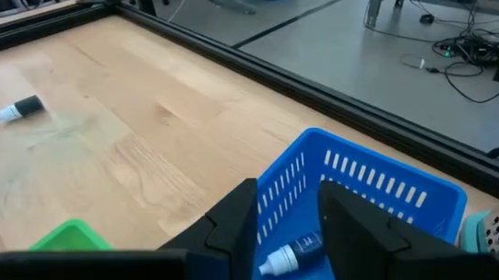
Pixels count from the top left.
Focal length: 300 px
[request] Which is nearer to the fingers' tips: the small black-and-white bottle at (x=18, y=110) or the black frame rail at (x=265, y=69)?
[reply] black frame rail
